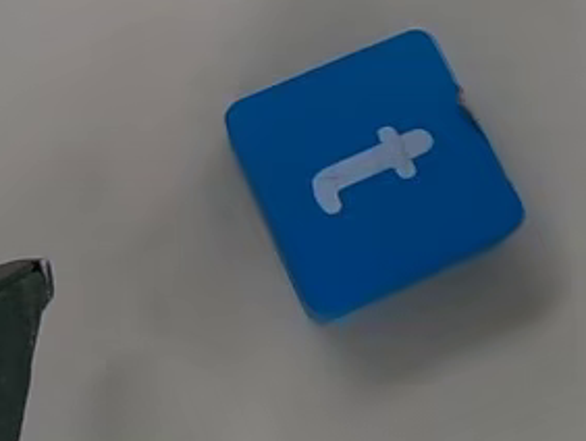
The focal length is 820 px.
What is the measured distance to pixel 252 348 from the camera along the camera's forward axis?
12.8 centimetres

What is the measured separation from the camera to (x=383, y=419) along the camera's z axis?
0.123 meters

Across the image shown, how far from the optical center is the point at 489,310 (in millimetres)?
126

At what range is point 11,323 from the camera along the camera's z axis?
9.1 centimetres

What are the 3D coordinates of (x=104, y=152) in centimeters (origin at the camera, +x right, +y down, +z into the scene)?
(-3.2, -1.1, 13.9)

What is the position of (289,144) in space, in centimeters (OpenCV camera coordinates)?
(0.0, -1.1, 12.2)

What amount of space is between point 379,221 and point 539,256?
2.8cm

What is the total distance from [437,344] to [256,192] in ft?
0.119

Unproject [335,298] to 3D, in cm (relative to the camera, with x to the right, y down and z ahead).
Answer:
(0.6, 1.1, 11.6)

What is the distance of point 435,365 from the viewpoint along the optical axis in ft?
0.409

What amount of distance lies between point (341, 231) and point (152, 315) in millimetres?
34

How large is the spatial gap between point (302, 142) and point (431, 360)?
39 mm

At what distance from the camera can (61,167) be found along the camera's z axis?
0.138 metres

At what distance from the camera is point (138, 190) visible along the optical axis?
13.7 cm

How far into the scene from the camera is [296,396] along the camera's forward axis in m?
0.126

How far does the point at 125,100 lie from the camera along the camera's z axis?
0.465ft
